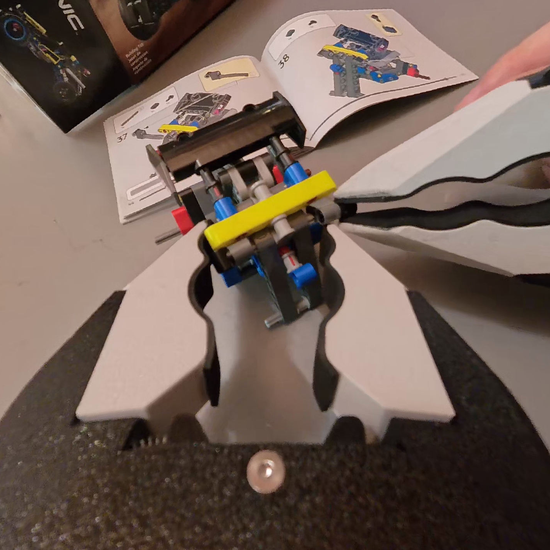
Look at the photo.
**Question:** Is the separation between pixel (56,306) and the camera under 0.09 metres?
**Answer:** No.

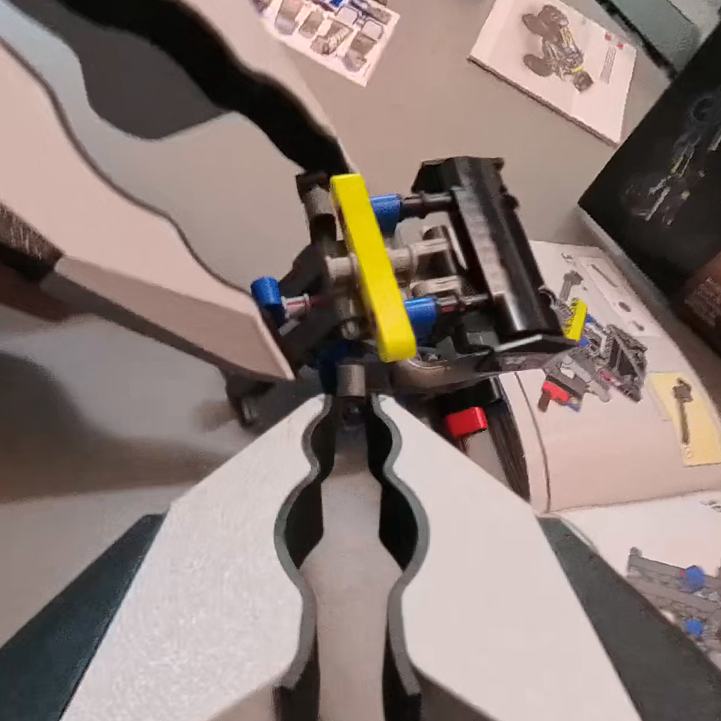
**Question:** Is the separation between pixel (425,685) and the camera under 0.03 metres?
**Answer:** No.

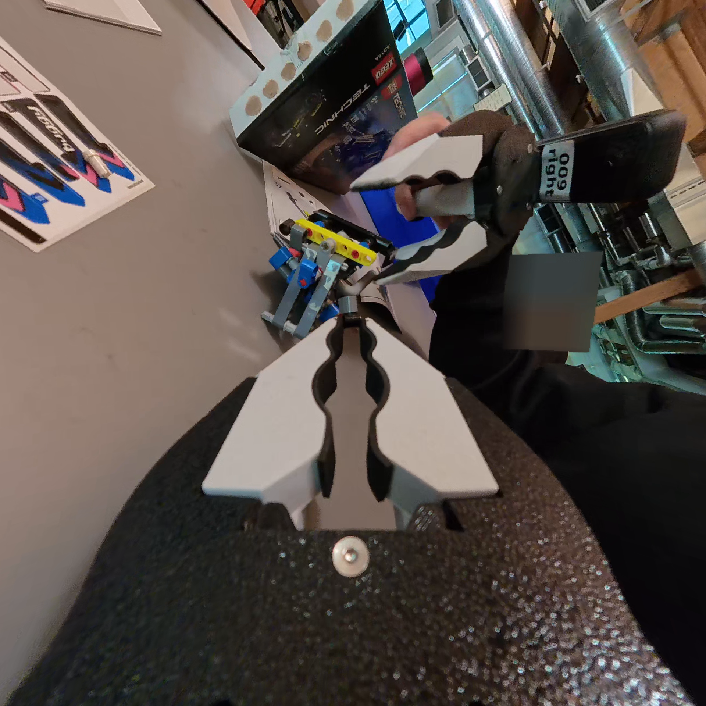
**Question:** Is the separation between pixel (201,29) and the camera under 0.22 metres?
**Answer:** No.

